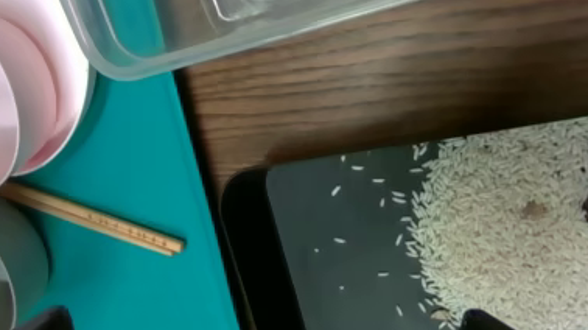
Is the black tray @ x=346, y=260 more distant from the camera than 0.6 metres? (yes/no)
no
How distant is the black tray @ x=346, y=260 from the spot at pixel x=535, y=305? Answer in meters. Leave out the unit.
0.100
How far from the camera would you say the spot at pixel x=61, y=91 is? Answer in meters. Leave out the unit.
0.317
the depth at the spot at pixel x=53, y=108? Answer in meters. Leave out the unit.
0.310
distance camera the spot at pixel x=310, y=266
Answer in meters. Leave out the unit.
0.305
Say the depth of the spot at pixel x=324, y=66. Answer in meters. Leave out the unit.
0.267
Let me know whether the spot at pixel x=394, y=75 is farther from the camera than 0.64 metres. (yes/no)
no
Could you work out the distance between the spot at pixel x=310, y=266 and the spot at pixel x=151, y=28? Answer in meters. Leave out the unit.
0.166
